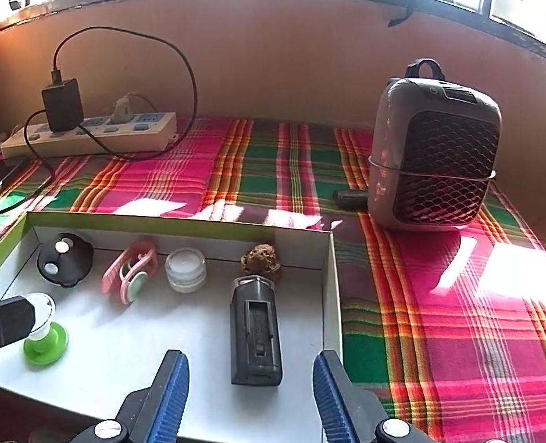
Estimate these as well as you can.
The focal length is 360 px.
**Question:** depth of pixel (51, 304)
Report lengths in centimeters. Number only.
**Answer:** 17.4

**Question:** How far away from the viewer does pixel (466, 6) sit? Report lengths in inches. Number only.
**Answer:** 15.4

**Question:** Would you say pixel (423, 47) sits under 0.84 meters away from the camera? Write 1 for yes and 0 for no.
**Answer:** 1

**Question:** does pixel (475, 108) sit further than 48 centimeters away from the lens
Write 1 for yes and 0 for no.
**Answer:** 0

